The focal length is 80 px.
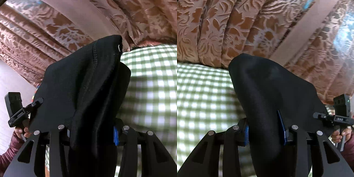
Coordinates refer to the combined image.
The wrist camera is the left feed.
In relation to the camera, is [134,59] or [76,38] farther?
[76,38]

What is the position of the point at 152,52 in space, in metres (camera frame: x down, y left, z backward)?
(-0.111, -0.190, -0.178)

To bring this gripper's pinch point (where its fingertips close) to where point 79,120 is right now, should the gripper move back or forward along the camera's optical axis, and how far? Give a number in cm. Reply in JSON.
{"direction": "back", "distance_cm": 5.0}

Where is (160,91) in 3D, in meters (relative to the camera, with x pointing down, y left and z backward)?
(0.004, -0.153, -0.130)

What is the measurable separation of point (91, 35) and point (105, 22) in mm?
75

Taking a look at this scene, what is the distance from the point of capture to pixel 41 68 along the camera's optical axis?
0.530 metres

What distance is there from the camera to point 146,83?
0.162 m

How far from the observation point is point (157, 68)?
153mm

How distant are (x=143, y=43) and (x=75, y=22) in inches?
9.38

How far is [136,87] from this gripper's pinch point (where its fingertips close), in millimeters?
125

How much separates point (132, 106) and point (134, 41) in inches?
8.67

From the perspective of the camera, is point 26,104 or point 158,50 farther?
point 26,104

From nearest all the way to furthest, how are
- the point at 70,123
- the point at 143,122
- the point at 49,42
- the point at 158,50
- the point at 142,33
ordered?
the point at 70,123 < the point at 143,122 < the point at 158,50 < the point at 142,33 < the point at 49,42

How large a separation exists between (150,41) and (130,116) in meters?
0.263

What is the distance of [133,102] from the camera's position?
0.164 metres

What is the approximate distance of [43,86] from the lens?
0.739ft

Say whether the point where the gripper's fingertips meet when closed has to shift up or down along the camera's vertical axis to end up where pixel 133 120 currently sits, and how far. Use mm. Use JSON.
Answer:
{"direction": "down", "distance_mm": 23}

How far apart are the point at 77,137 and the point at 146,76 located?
199mm

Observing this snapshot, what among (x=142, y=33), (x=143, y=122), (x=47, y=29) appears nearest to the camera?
(x=143, y=122)

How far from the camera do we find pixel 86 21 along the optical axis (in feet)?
0.624

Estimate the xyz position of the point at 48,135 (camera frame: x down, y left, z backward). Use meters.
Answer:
(0.049, 0.043, -0.072)

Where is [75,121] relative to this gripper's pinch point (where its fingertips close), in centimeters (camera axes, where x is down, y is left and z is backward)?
(-0.7, 2.1, 4.8)

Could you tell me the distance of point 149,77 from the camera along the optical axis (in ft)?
0.534

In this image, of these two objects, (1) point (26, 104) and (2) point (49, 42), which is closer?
(2) point (49, 42)

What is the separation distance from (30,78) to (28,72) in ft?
0.351

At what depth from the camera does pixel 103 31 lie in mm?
218

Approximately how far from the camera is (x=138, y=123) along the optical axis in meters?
0.133
